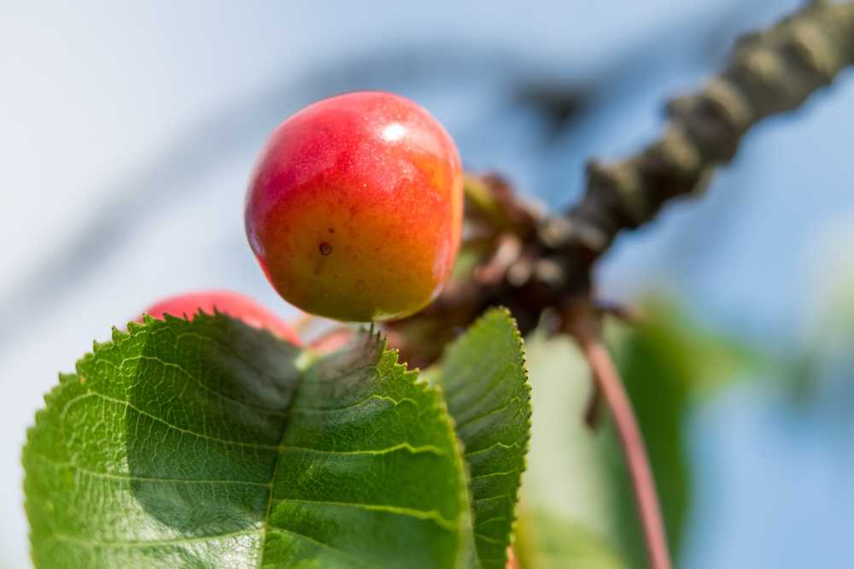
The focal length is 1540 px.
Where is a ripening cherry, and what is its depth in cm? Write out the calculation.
Position in the image: (358, 207)
Opposite edges: (334, 318), (382, 92)
Apparent span = sqrt((382 - 334)^2 + (318 - 92)^2) = 231 px
Physical span: about 2.0 cm
Depth = focal length * physical span / apparent span = 1540 * 2.0 / 231 = 13.3 cm
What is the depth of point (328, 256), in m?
0.129
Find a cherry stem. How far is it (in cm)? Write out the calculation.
Position in the image: (629, 448)
Opposite edges: (593, 335), (667, 567)
Apparent span = sqrt((667 - 593)^2 + (567 - 335)^2) = 244 px
Physical span: about 2.5 cm
Depth = focal length * physical span / apparent span = 1540 * 2.5 / 244 = 15.8 cm
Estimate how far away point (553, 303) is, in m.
0.177
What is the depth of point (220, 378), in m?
0.134
